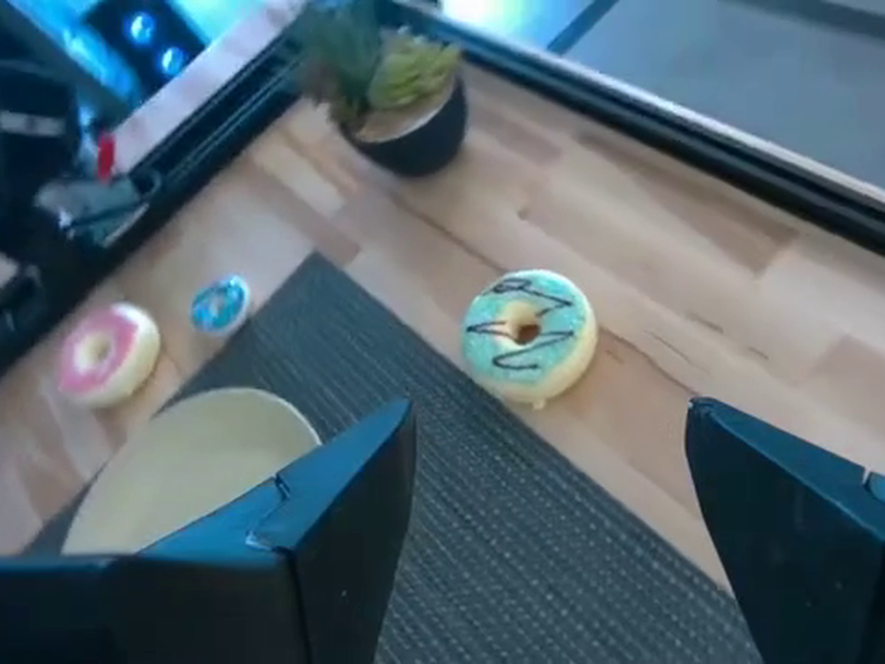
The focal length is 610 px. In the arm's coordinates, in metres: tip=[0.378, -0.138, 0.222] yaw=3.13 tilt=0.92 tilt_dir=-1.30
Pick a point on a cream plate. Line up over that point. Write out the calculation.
Cream plate: pixel (209, 449)
Spot straight below the gripper: (686, 583)
Gap right in the picture ≈ -0.291 m
Gap up in the picture ≈ 0.090 m
Picture right, in the arm's axes = (cos(yaw), sin(yaw)) = (cos(3.13), sin(3.13)) = (-1.000, 0.012)
Picture up, in the arm's axes = (-sin(yaw), cos(yaw)) = (-0.012, -1.000)
Move = gap right × picture right + gap up × picture up = -0.291 × (-1.000, 0.012) + 0.090 × (-0.012, -1.000) = (0.290, -0.093) m
New position = tip + move = (0.378, -0.138) + (0.290, -0.093) = (0.668, -0.231) m
Distance to move = √(0.290² + (-0.093)²) = 0.305 m
Lined up to begin with (within 0.02 m)? 0.305 ≥ 0.02, so no
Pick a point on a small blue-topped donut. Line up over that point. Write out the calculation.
Small blue-topped donut: pixel (530, 325)
Spot straight below the gripper: (686, 583)
Gap right in the picture ≈ -0.068 m
Gap up in the picture ≈ 0.143 m
Picture right, in the arm's axes = (cos(yaw), sin(yaw)) = (cos(3.13), sin(3.13)) = (-1.000, 0.012)
Picture up, in the arm's axes = (-sin(yaw), cos(yaw)) = (-0.012, -1.000)
Move = gap right × picture right + gap up × picture up = -0.068 × (-1.000, 0.012) + 0.143 × (-0.012, -1.000) = (0.066, -0.144) m
New position = tip + move = (0.378, -0.138) + (0.066, -0.144) = (0.444, -0.282) m
Distance to move = √(0.066² + (-0.144)²) = 0.158 m
Lined up to begin with (within 0.02 m)? 0.158 ≥ 0.02, so no
